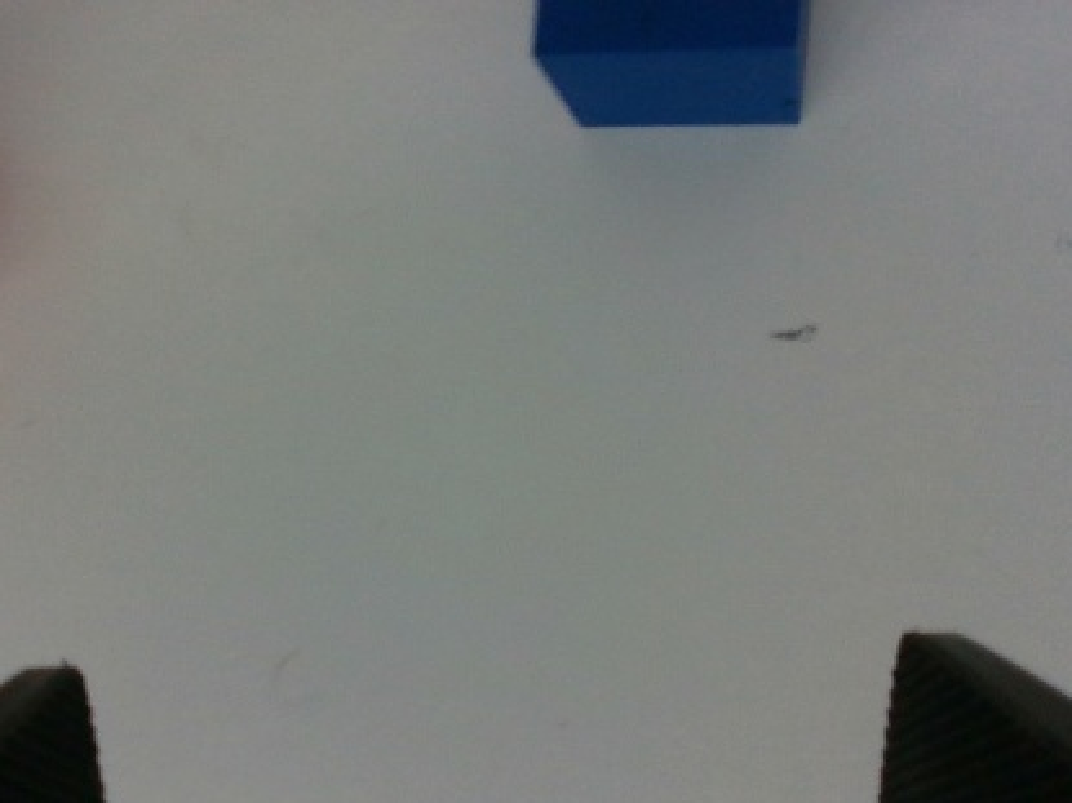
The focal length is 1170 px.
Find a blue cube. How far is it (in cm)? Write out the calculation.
Position in the image: (672, 60)
Opposite edges: (538, 63), (804, 63)
Span in pixels = 804 - 538 = 266 px
Physical span ≈ 5.2 cm
Distance from the camera = focal length * physical span / span in pixels = 1170 * 5.2 / 266 = 22.9 cm
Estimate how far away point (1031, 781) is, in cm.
9.2
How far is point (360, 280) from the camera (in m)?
0.29
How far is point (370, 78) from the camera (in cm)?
29.3
